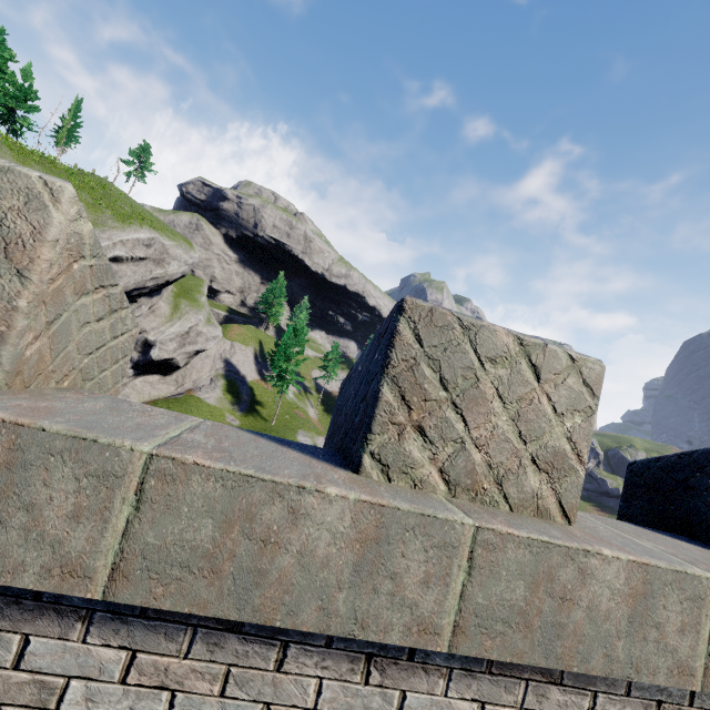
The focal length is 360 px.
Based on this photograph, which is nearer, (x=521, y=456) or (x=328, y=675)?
(x=328, y=675)

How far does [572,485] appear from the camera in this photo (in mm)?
2035

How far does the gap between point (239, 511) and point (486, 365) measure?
1.43 meters

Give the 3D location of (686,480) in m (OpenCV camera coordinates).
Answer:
(2.81, 1.07, 3.02)

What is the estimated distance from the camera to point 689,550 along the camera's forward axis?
2.27 meters

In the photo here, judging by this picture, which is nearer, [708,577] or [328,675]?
[328,675]

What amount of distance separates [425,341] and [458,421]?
47 centimetres

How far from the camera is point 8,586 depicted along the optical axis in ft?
4.27

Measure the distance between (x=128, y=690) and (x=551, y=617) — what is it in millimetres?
1751

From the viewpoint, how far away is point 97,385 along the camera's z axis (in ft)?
7.70

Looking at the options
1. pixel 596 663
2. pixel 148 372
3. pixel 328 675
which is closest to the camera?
pixel 328 675

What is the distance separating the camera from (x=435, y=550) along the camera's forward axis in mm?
1486

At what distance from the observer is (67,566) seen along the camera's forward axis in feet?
4.03

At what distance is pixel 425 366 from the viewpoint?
1.90 meters

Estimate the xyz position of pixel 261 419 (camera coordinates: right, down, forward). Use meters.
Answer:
(-13.33, 9.23, 50.47)

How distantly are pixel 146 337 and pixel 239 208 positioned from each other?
127ft

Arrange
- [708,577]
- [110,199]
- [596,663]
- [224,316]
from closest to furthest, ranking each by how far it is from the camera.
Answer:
[596,663], [708,577], [110,199], [224,316]

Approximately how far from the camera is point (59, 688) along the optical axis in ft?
4.29

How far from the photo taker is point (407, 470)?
6.08 ft

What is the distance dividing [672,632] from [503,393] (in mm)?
1335

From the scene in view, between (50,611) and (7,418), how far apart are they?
742 millimetres

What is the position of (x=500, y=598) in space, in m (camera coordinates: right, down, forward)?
(0.63, 1.05, 1.53)

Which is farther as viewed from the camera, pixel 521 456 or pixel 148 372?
pixel 148 372
